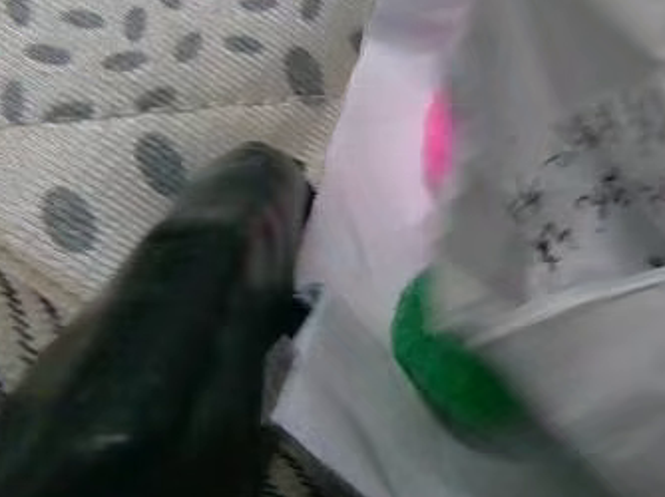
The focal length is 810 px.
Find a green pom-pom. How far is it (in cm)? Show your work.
Pixel: (454, 380)
Edges: (400, 301), (491, 429)
Span in the image = √((491 - 400)² + (429 - 301)²) = 157 px
True span ≈ 1.6 cm
Distance from the camera = focal length · true span / span in the image = 810 · 1.6 / 157 = 8.3 cm
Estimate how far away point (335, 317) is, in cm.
8.6
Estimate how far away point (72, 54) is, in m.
0.100
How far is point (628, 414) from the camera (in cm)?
7.2
